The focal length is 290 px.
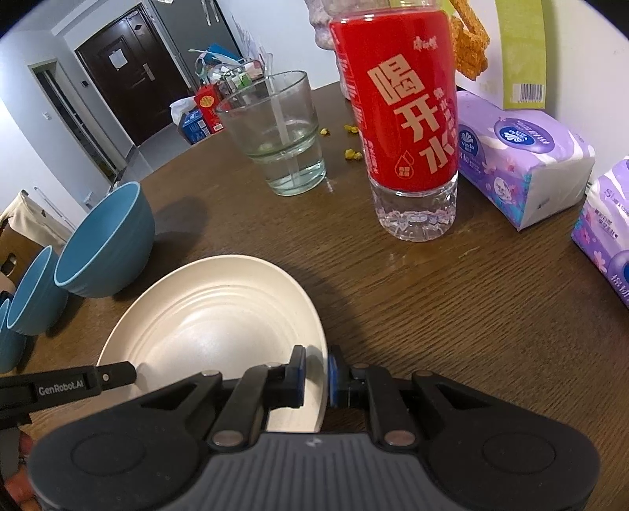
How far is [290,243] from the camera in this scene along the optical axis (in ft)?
0.793

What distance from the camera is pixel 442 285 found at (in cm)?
18.0

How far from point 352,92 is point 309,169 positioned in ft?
0.435

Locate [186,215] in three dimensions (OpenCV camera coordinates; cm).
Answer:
(-15.8, -8.2, 32.5)

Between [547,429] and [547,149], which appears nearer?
[547,429]

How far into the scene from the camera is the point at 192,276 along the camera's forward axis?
0.204 meters

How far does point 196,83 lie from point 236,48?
1.641ft

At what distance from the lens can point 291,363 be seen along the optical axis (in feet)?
0.368

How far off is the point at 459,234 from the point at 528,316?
80 mm

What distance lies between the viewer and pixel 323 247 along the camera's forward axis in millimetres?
229

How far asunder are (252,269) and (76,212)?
3.064 meters

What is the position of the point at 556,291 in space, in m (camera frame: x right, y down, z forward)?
(0.163, 0.006, 0.148)

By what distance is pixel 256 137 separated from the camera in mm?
222

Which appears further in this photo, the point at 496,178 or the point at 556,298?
the point at 496,178

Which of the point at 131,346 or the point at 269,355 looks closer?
the point at 269,355

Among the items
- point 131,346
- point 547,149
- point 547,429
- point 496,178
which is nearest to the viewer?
point 547,429

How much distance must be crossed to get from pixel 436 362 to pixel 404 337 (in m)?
0.026

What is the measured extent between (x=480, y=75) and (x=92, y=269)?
15.08 inches

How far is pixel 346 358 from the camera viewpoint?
172mm

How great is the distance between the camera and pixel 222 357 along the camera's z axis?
17.7 cm

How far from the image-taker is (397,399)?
72 mm

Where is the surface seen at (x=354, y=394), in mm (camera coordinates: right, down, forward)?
(13, 37, 92)

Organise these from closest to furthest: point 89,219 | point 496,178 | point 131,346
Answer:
1. point 496,178
2. point 131,346
3. point 89,219
